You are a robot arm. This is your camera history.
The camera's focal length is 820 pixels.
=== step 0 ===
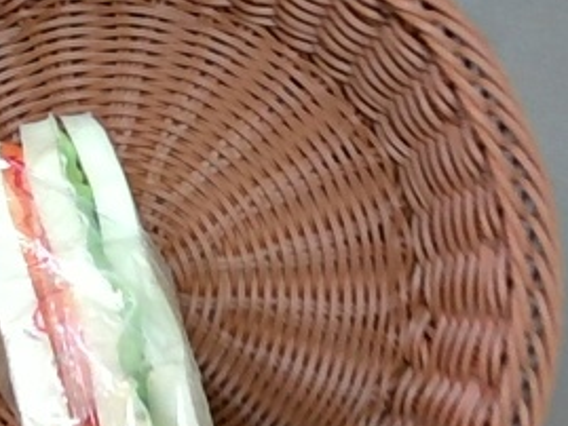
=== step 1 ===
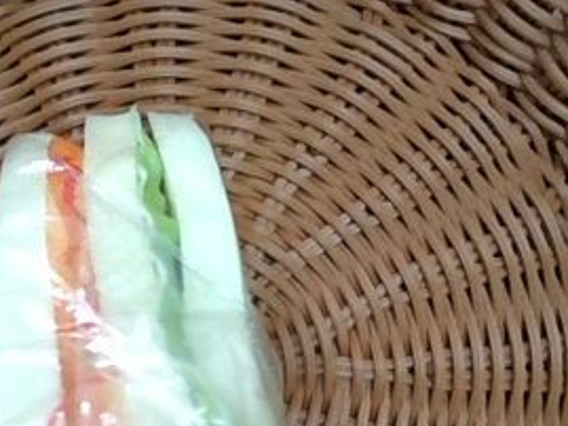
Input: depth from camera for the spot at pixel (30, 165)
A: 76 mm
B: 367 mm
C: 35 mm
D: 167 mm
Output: D
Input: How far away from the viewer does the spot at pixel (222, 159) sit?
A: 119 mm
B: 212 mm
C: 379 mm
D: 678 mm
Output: B
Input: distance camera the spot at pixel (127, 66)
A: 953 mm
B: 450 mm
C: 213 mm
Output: C
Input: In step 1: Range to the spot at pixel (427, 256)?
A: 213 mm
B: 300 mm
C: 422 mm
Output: A
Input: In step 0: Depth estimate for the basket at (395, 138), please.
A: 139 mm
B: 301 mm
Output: B
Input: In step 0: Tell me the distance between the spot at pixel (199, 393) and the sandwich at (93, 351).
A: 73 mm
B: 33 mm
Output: B
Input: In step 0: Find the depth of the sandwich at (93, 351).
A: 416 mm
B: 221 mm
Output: B
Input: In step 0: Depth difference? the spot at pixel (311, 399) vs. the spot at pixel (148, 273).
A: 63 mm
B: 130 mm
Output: A
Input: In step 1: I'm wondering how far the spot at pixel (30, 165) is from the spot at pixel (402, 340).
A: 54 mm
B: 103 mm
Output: B
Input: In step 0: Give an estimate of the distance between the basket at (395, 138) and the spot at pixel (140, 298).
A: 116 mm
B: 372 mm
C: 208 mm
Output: A
